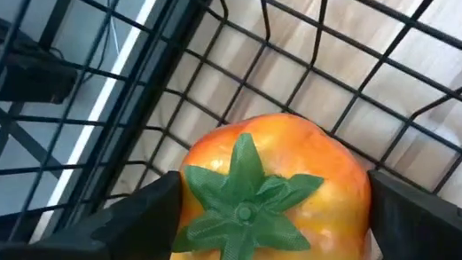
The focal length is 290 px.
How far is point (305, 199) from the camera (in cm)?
9.0
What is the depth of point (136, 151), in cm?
18.5
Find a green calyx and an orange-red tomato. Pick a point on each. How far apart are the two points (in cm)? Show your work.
Green calyx: pixel (246, 197), depth ≈ 8.9 cm
Orange-red tomato: pixel (297, 149), depth ≈ 9.6 cm
Gap in the image plane ≈ 2.2 cm
Depth gap = 9.6 − 8.9 = 0.7 cm
Total distance = √(gap in the image plane² + depth gap²) = √(2.2² + 0.7²) = 2.3 cm
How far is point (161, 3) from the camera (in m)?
0.155
